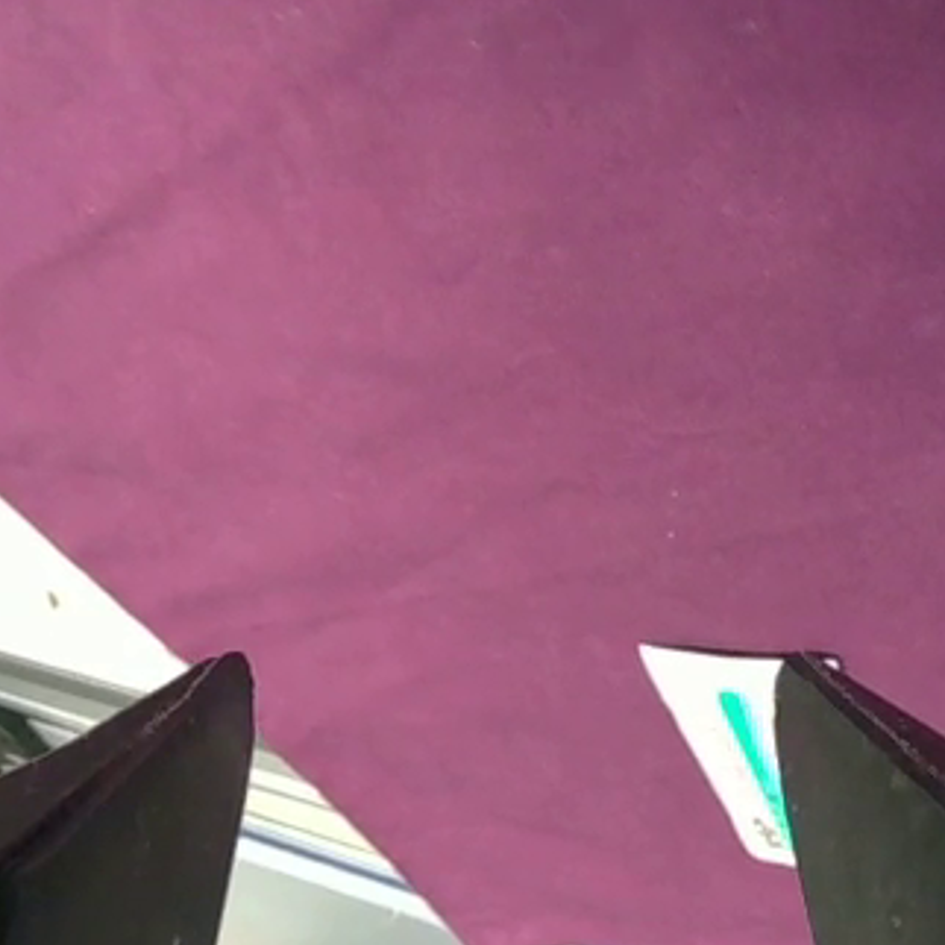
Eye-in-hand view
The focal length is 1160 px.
If you stood where the camera is, facing the same way, which way, left or right, would you turn your head to look straight at the small white label @ (717, 697)?
A: right
B: left
A
If the two vertical halves of the frame changed places, would the small white label @ (717, 697) be found to the right of the centre line?
A: yes
B: no
B
